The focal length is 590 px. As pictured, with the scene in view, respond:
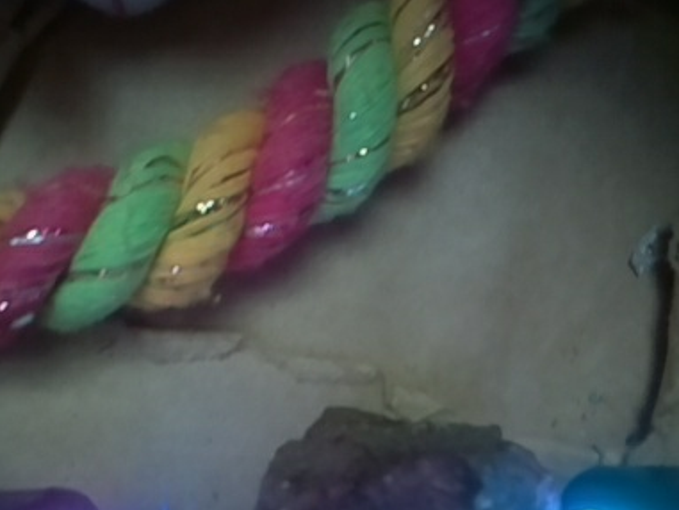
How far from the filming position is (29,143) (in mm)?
78

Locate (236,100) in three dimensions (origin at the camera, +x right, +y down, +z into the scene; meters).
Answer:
(-0.014, -0.021, 0.081)

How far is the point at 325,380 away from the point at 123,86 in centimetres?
4.9

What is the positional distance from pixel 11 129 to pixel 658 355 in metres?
0.097

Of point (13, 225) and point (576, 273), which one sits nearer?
point (13, 225)

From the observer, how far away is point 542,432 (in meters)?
0.084

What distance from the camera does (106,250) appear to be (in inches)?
2.40

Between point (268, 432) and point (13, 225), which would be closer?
point (13, 225)

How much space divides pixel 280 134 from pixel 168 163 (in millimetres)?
13

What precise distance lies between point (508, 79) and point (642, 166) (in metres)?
0.023

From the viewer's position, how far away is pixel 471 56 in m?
0.071

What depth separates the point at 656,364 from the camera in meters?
0.085

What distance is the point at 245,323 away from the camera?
81mm

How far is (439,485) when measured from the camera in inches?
2.57

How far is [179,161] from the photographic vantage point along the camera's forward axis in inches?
2.60

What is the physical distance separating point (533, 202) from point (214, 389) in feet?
0.171

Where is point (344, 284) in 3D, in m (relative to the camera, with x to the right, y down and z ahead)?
(0.001, 0.004, 0.083)

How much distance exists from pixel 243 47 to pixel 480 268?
4.5 centimetres

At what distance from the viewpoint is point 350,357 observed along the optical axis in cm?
8.2

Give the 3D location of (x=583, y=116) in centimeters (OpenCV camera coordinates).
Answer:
(3.5, -2.0, 8.6)
